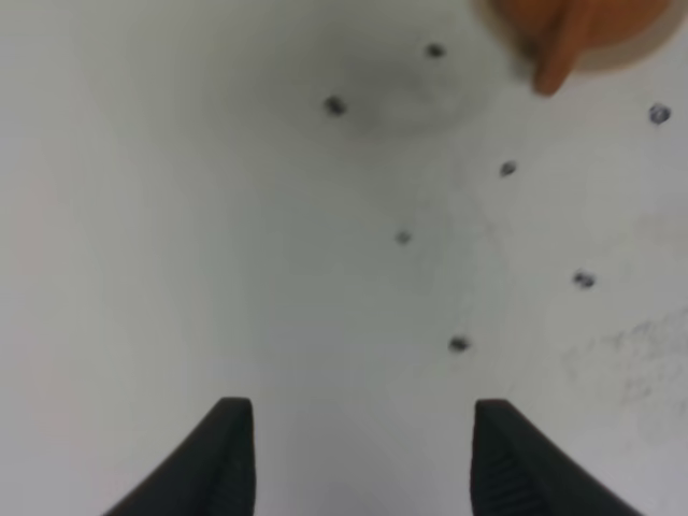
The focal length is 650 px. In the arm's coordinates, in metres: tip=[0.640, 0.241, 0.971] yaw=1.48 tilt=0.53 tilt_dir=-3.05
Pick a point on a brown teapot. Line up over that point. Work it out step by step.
Brown teapot: pixel (564, 27)
Spot straight below the gripper: (397, 371)
Error right in the picture ≈ 0.076 m
Error up in the picture ≈ 0.153 m
Picture right, in the arm's axes = (cos(yaw), sin(yaw)) = (cos(1.48), sin(1.48)) = (0.091, 0.996)
Picture up, in the arm's axes = (-sin(yaw), cos(yaw)) = (-0.996, 0.091)
Move = error right × picture right + error up × picture up = 0.076 × (0.091, 0.996) + 0.153 × (-0.996, 0.091) = (-0.145, 0.090) m
New position = tip + move = (0.640, 0.241) + (-0.145, 0.090) = (0.495, 0.331) m
Length of the move = √((-0.145)² + 0.090²) = 0.171 m
Lined up before moving (within 0.02 m)? 0.171 ≥ 0.02, so no
